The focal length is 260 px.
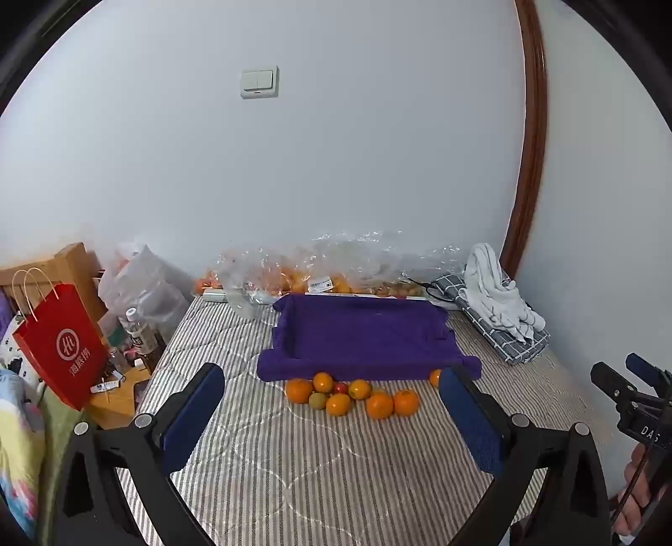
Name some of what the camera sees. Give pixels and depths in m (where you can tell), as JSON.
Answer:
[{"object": "red paper bag", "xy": [63, 353]}, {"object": "purple cloth tray", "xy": [361, 336], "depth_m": 0.510}, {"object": "small red fruit", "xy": [341, 387], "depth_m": 0.375}]

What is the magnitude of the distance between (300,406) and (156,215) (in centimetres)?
62.7

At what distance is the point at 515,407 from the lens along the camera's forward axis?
13.52 inches

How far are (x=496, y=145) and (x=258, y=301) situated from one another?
789 mm

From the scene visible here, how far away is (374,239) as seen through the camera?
0.63 m

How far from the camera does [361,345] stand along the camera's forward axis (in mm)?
486

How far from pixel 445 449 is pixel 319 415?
19.2cm

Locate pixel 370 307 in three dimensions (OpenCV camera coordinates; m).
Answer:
(0.086, 0.038, 0.579)

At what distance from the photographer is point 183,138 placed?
1.595 ft

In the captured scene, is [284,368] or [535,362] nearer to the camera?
[284,368]

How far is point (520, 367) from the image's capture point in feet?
1.43

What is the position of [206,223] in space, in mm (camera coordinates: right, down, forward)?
(-335, -179, 617)

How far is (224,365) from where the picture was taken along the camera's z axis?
414mm

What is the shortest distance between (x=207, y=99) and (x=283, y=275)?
50.4cm

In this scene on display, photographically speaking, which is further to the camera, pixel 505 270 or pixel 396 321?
pixel 505 270

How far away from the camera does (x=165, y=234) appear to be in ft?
2.01

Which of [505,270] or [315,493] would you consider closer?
[315,493]

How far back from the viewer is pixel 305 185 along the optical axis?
1.960 feet
